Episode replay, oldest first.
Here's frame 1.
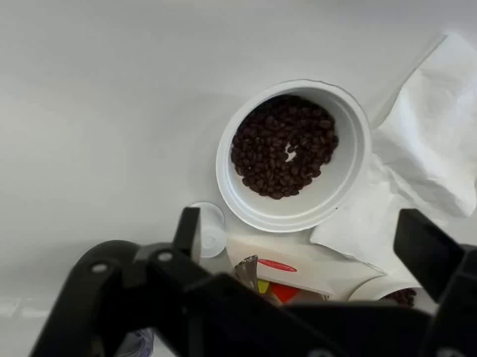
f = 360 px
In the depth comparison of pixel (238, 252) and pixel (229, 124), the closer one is pixel (229, 124).
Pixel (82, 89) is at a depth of 32.8 cm.
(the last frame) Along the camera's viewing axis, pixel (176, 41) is 33.0 cm out.
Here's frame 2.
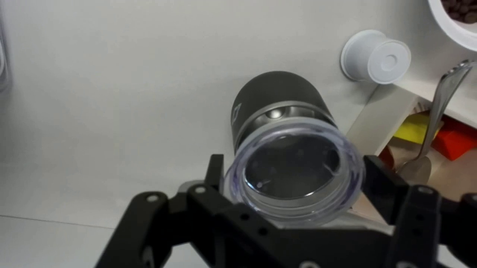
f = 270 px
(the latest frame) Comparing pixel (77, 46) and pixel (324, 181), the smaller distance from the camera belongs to pixel (324, 181).
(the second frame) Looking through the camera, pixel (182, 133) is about 31.6 cm away.
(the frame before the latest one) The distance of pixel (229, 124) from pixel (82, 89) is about 13.8 cm.
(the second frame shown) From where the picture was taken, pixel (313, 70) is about 28.4 cm away.
